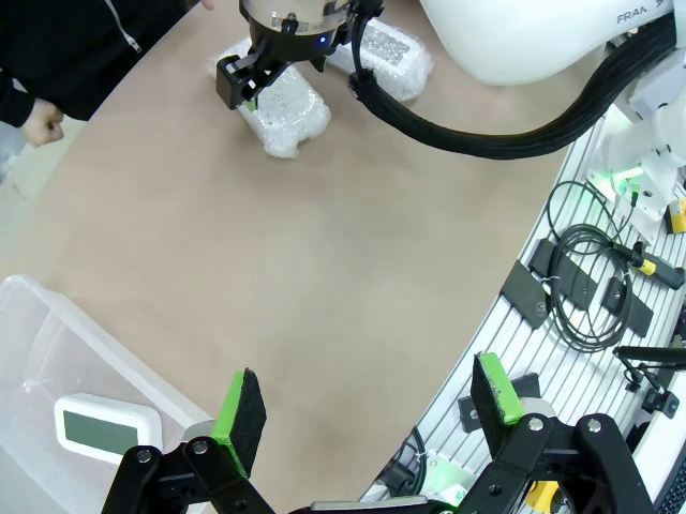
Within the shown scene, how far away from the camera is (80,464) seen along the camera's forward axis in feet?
1.269

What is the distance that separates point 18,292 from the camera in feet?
1.103

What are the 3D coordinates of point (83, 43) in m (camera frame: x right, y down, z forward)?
(-0.379, -0.319, 0.411)

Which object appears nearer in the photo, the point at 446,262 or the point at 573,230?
the point at 446,262

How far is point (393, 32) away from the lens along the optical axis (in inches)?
17.35

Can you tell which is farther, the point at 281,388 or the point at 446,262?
the point at 446,262

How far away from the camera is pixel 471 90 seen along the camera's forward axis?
49.5 cm

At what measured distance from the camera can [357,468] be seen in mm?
428

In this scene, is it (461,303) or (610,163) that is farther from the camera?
(610,163)

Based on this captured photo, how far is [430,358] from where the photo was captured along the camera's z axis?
0.450 metres

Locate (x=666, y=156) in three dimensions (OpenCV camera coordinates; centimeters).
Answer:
(57.8, -18.7, 49.8)

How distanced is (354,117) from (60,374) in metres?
0.521

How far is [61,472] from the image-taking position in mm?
339

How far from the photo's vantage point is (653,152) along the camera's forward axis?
0.521 m

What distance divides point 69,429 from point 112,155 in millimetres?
359

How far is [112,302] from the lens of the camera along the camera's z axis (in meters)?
0.425

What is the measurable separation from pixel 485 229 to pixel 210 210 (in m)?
0.343

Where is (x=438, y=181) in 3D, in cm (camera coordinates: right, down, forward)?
(12.3, -10.2, 47.5)

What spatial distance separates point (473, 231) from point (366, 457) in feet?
1.021

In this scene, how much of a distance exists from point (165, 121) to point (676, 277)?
101.1cm

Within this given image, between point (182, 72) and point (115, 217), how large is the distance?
221 millimetres
